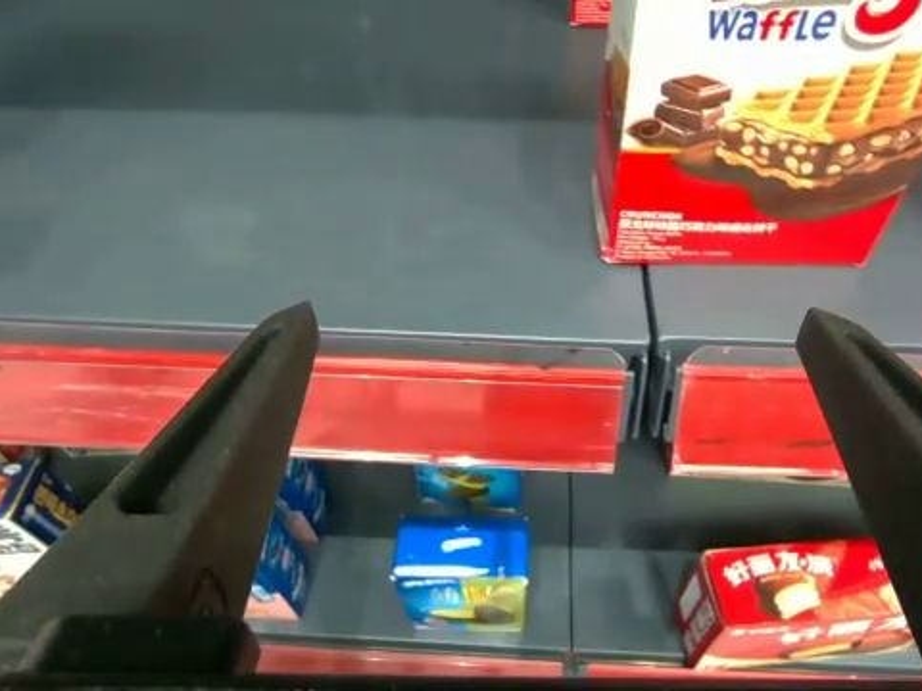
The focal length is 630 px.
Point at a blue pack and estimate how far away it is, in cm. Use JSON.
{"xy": [463, 555], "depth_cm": 43.4}
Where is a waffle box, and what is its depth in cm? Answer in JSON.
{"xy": [778, 98], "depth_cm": 17.4}
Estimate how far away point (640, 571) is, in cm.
55.1
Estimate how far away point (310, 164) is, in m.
0.268
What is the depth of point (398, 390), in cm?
20.5
